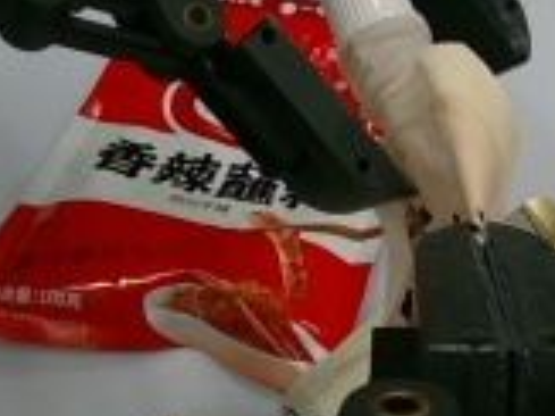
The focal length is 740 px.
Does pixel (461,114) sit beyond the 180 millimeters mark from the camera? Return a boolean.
False
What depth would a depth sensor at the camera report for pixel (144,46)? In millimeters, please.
130 millimeters
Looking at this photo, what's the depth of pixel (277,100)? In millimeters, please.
132 millimeters
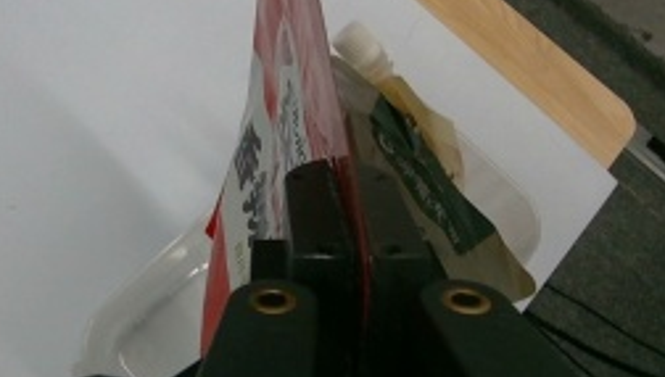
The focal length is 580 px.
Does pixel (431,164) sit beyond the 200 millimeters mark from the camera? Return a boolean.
True
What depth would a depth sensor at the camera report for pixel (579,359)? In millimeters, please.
1105 millimeters
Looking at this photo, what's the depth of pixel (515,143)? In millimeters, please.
461 millimeters
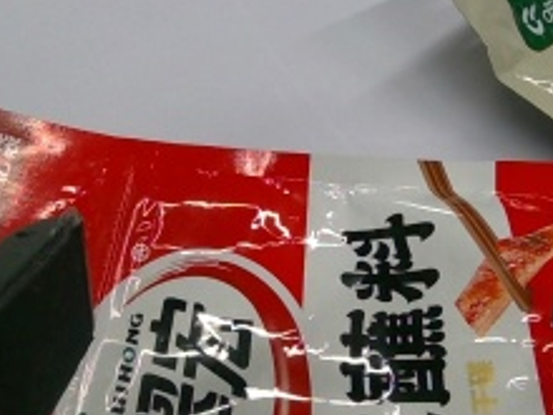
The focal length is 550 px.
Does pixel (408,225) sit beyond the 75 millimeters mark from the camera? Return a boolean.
True
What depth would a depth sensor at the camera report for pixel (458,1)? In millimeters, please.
177 millimeters
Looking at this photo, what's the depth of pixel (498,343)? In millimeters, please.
136 millimeters
